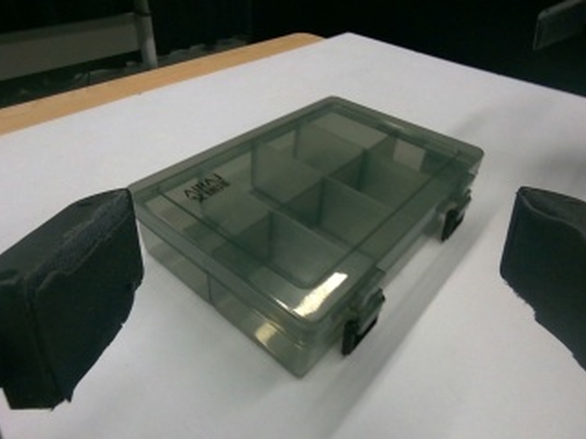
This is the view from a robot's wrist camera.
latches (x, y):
(x=363, y=322)
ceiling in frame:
False.
